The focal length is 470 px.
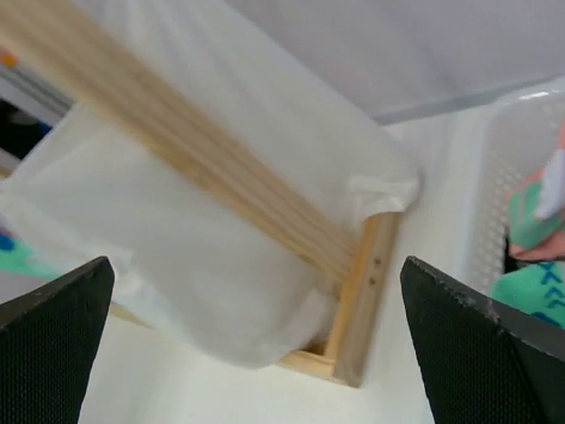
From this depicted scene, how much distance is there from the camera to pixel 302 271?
48.2 centimetres

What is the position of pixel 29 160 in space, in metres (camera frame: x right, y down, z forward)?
(-0.166, -0.034, 0.299)

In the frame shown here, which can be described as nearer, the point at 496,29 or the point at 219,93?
the point at 219,93

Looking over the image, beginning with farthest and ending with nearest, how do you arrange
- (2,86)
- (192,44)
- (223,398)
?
(2,86)
(223,398)
(192,44)

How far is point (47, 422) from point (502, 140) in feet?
1.358

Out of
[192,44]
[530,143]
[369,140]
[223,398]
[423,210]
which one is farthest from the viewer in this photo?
[223,398]

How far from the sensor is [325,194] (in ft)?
1.616

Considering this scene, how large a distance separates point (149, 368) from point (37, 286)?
33.4cm

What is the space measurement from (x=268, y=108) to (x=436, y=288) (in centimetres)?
32.6

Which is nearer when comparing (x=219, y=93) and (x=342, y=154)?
(x=219, y=93)

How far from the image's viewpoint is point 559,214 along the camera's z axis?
338 millimetres

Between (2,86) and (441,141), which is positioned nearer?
(441,141)

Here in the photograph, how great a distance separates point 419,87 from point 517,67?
0.386ft

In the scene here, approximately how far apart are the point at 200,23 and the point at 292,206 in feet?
0.578

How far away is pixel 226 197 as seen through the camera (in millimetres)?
385

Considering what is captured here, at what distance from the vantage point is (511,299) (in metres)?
0.335

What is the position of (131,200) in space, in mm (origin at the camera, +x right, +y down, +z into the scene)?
(-111, -9, 342)

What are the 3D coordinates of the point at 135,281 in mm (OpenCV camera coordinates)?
(-110, 52, 349)

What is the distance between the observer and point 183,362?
667mm

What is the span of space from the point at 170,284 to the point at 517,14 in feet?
1.428

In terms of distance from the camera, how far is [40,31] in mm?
271

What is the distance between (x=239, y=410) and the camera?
56.3 centimetres

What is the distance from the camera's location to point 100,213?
0.327 meters
